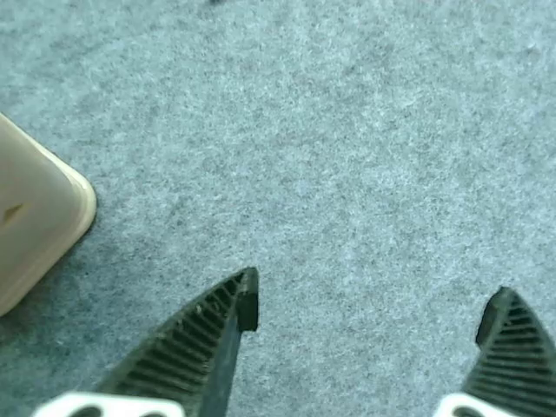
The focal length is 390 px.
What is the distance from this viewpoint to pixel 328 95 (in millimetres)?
208

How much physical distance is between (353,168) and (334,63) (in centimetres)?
6.1

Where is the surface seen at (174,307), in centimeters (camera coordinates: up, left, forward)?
(-4.3, 5.0, 17.0)

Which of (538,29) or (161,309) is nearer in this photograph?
(161,309)

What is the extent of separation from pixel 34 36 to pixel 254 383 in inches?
7.84

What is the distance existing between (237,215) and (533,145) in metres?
0.166

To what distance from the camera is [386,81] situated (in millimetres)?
215

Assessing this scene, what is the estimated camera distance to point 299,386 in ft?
0.551

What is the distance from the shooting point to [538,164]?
0.213m

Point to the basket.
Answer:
[35, 218]

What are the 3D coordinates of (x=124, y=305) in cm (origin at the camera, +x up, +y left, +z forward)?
(-4.1, 7.0, 16.7)

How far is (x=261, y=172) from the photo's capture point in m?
0.192

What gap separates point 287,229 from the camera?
185 mm

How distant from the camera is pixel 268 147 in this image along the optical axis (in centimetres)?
19.6

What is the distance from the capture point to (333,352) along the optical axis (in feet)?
0.569

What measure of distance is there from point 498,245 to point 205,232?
0.145 metres
